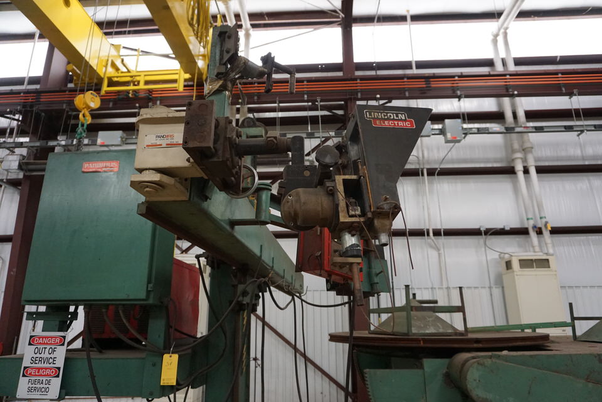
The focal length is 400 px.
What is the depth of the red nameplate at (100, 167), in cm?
245.8
